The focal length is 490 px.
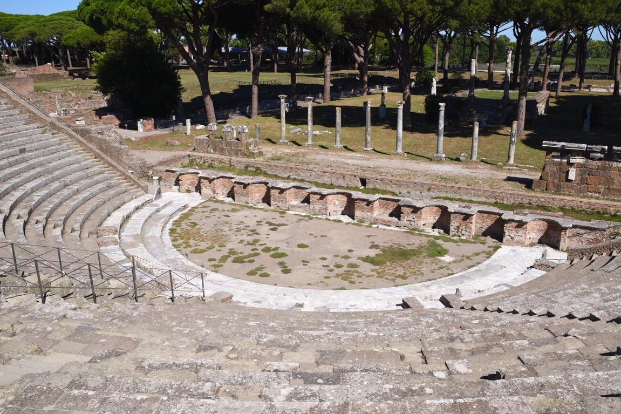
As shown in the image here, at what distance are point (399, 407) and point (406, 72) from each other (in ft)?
94.0

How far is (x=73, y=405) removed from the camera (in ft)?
18.2

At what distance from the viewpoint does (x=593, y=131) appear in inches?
1200

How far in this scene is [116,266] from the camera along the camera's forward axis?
13.5 metres

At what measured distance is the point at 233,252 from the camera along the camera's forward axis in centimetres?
1551

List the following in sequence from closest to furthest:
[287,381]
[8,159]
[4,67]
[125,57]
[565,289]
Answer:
[287,381] → [565,289] → [8,159] → [125,57] → [4,67]

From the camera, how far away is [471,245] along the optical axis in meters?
15.9

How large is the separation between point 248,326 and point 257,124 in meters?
24.9

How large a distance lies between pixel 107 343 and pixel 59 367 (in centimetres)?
88

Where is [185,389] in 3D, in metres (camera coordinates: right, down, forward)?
(-1.46, 2.15, 5.96)

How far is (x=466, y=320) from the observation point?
9.51m

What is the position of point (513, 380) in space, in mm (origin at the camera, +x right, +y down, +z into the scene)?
(2439, 2080, 5824)

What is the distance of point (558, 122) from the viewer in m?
33.5

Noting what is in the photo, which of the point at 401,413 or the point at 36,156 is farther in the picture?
the point at 36,156

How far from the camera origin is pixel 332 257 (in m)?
15.1

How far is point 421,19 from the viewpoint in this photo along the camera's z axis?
28954 millimetres

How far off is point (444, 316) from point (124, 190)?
14.6 meters

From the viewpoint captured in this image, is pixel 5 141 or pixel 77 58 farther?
pixel 77 58

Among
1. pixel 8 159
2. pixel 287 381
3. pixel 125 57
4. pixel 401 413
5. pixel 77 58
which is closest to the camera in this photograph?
pixel 401 413

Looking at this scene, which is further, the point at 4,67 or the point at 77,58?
the point at 77,58

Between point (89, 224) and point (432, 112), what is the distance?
25.2 metres

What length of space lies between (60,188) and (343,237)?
405 inches

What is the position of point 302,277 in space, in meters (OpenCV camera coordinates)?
(-0.21, 1.97, 13.83)
